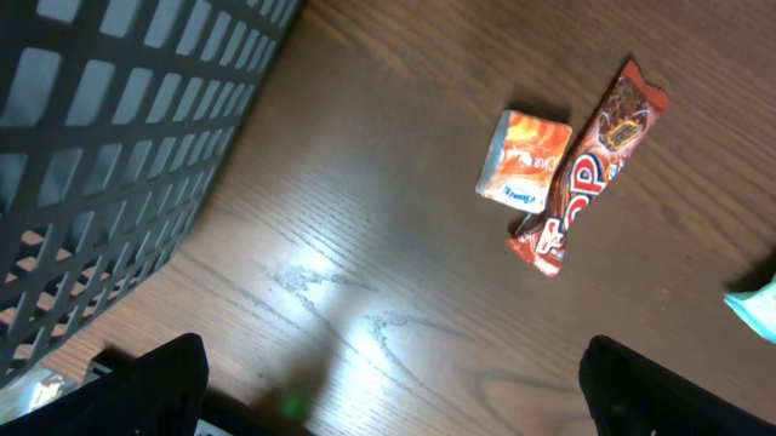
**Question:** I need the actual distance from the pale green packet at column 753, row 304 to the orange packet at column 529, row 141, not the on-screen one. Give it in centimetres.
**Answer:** 25.5 cm.

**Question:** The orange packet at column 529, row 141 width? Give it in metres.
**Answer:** 0.055 m.

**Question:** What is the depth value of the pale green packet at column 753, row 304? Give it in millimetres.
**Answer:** 344 mm.

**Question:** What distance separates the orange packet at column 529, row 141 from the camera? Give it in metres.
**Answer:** 0.308 m.

